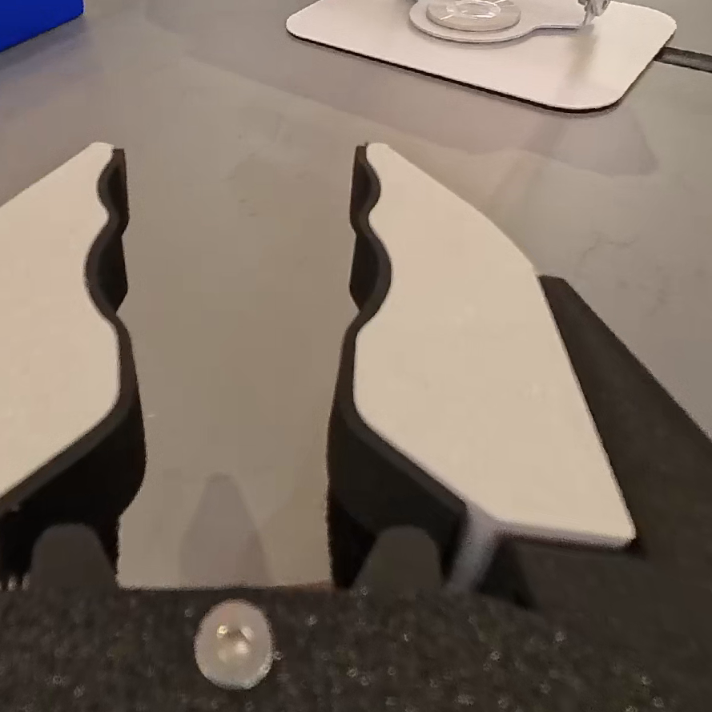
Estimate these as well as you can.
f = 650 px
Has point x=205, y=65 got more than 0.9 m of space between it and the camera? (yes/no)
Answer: No
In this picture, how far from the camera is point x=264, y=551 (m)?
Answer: Point x=264, y=551 lies at roughly 0.197 m from the camera.
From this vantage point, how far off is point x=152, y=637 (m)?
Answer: The depth of point x=152, y=637 is 0.054 m.
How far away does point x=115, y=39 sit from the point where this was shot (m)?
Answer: The distance from the camera to point x=115, y=39 comes out to 0.409 m.
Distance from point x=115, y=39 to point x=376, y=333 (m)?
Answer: In the real scene, point x=376, y=333 and point x=115, y=39 are separated by 0.430 m, point to point.
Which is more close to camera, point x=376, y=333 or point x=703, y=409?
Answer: Point x=376, y=333 and point x=703, y=409 differ in depth, and the closer of them is point x=376, y=333.
